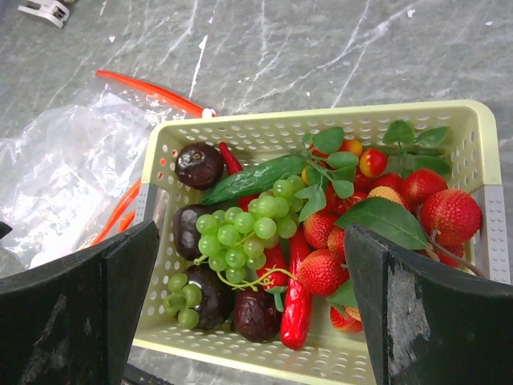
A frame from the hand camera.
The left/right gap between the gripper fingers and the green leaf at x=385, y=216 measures 89 mm right.
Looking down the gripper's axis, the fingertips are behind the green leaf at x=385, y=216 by 44 mm.
